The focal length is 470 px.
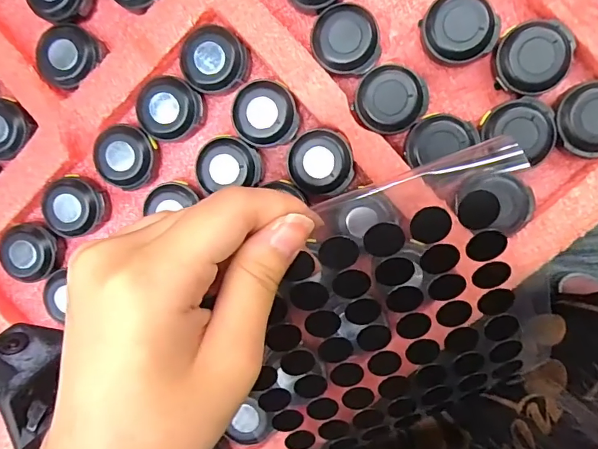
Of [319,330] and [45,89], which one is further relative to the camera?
[45,89]

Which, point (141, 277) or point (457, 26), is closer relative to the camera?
point (141, 277)

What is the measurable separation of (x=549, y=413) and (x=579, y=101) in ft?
0.428

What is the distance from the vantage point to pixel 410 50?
0.672ft

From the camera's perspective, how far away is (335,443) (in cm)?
21.5

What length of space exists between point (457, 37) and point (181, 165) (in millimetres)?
136

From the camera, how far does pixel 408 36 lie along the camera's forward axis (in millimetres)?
204

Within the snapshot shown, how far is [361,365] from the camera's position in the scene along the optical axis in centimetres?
18.9

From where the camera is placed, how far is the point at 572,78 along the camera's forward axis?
19.8 centimetres

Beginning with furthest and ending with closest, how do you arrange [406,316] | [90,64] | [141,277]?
[90,64] > [406,316] > [141,277]

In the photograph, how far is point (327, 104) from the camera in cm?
20.0

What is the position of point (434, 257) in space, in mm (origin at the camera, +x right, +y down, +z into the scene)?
(46, 11, 160)

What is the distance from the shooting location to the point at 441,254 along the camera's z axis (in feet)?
0.524

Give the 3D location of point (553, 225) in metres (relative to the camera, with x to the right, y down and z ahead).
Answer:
(0.106, 0.000, 0.193)

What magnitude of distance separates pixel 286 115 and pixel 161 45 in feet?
0.213

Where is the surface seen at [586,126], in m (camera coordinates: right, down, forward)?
(0.116, -0.040, 0.188)

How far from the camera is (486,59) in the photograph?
19.9 centimetres

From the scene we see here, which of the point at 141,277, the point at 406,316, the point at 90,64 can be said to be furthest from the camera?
the point at 90,64

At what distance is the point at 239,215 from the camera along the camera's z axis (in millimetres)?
135

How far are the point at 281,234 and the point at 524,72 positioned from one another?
4.92 inches

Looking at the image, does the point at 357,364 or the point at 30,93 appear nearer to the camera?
the point at 357,364

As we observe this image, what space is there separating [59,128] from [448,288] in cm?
18.7

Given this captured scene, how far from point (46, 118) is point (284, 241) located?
0.477ft
